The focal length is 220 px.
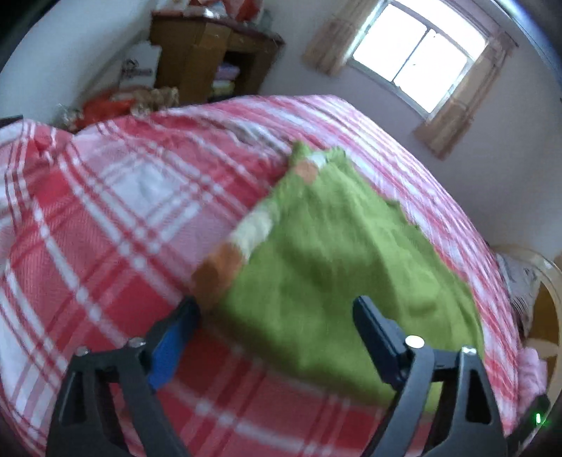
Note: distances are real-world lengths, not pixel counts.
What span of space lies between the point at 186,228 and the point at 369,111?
212.3 cm

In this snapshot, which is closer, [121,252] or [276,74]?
[121,252]

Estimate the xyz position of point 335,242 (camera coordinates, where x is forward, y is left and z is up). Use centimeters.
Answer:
(15.3, -3.9, -1.0)

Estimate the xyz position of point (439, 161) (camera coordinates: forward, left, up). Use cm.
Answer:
(163.1, -155.7, 67.8)

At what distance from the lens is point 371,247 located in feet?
0.544

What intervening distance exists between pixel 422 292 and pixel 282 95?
225.5cm

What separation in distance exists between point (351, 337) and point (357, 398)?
0.158 ft

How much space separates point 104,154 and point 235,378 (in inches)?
8.02

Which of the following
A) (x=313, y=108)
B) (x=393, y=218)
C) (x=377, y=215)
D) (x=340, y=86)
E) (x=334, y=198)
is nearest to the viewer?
(x=334, y=198)

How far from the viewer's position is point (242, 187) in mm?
178

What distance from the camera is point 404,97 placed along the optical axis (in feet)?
4.904

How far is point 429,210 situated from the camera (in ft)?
1.575

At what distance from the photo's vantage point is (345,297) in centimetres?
13.6

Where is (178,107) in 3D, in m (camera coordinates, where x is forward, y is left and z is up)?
(1.190, 0.688, 0.844)

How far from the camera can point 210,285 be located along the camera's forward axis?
0.317 ft

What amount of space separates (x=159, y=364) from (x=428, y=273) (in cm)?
29.8

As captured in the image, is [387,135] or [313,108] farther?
[387,135]

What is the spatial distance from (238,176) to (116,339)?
0.511ft

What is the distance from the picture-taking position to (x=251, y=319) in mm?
103

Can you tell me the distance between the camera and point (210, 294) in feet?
0.318

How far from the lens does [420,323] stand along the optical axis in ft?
0.505

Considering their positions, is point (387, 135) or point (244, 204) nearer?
point (244, 204)

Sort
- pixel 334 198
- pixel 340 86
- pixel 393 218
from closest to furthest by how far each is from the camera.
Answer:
1. pixel 334 198
2. pixel 393 218
3. pixel 340 86
